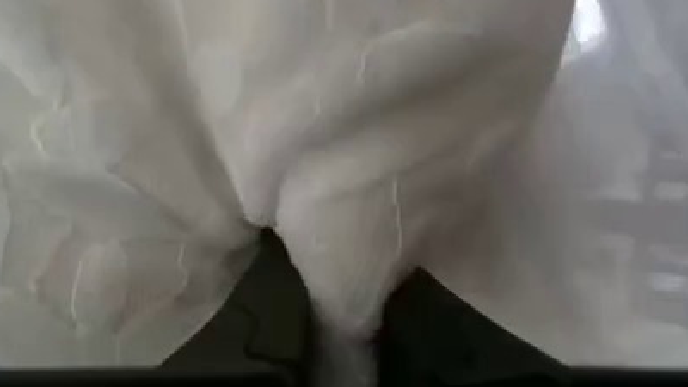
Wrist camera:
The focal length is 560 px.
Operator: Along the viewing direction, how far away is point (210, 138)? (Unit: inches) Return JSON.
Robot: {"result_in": 3.9}
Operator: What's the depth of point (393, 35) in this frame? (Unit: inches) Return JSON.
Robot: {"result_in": 3.6}
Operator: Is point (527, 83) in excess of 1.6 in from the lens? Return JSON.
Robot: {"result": true}
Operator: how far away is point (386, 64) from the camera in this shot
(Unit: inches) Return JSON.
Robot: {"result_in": 3.6}
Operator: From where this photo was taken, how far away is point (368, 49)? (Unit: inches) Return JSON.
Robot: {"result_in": 3.6}
